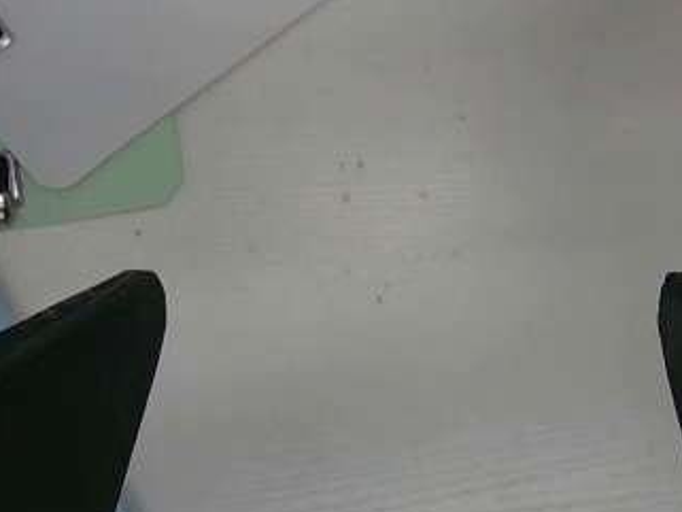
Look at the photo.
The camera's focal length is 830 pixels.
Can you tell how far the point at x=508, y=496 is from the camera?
14.2 inches
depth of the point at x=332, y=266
14.0 inches
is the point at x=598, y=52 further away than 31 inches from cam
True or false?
False
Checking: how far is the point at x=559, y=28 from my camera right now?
15.0 inches
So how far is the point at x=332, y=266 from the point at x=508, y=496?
4.9 inches
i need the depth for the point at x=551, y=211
14.7 inches
